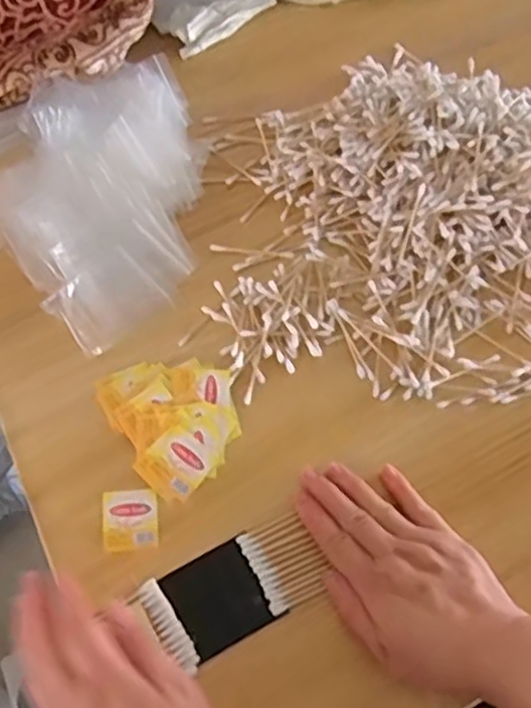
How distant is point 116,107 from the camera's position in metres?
0.633

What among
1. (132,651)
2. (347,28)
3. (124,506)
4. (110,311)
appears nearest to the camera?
(132,651)

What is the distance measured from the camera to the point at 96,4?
0.650 meters

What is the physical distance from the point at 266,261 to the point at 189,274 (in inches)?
2.64

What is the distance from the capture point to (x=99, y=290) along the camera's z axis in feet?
1.882

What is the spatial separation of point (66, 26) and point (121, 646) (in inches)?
21.35

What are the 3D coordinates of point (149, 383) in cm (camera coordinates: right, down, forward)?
(-9.2, 2.3, 54.5)

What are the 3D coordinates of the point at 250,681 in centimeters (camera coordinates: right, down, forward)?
(-1.1, 20.8, 45.7)

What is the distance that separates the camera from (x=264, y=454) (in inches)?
21.30

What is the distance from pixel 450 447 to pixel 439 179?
221 mm

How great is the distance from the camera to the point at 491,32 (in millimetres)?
782

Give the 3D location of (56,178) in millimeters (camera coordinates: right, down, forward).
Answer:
(-184, -154, 599)

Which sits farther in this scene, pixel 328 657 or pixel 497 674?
pixel 328 657

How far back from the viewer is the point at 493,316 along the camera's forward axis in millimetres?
603

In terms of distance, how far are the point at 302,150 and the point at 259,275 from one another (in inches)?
4.97

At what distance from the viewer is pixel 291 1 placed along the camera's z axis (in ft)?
2.427

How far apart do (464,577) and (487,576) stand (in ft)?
0.072

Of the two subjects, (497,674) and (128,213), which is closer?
(497,674)

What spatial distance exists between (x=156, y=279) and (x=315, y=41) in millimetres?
344

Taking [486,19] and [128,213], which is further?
[486,19]

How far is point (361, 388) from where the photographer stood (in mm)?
569

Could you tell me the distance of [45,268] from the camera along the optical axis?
573 mm

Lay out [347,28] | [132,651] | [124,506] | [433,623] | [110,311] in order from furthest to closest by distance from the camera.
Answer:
[347,28] → [110,311] → [124,506] → [433,623] → [132,651]
